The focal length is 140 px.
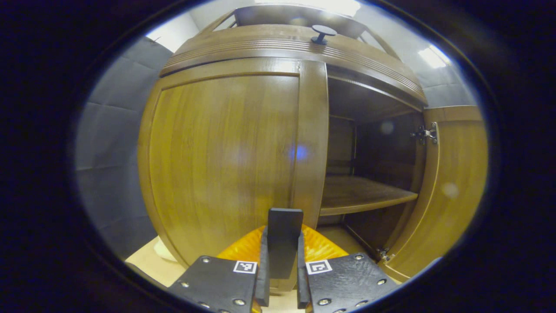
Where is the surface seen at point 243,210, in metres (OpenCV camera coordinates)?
(-0.031, 0.053, 0.116)

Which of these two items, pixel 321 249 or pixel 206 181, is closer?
pixel 321 249

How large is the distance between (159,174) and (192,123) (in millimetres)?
74

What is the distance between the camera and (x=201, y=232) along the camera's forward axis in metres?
0.12

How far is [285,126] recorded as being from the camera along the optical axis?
111mm

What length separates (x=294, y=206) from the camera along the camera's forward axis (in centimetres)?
11.5

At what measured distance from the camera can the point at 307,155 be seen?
11.3 centimetres

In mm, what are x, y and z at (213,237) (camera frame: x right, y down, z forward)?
(-70, 98, 118)

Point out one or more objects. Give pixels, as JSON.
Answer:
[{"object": "brown wooden shoe cabinet", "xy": [282, 48]}, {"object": "dark knob", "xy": [322, 32]}, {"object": "bare wooden shelf", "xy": [360, 193]}]

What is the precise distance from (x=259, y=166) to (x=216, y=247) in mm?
123

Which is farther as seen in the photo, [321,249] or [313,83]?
[313,83]

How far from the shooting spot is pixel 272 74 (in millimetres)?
106

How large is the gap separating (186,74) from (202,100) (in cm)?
5.0

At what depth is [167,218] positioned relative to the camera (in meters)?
0.12

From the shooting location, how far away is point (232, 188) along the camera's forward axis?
4.45 inches

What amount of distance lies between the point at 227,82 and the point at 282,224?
0.15m

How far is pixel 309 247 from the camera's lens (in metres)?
0.08
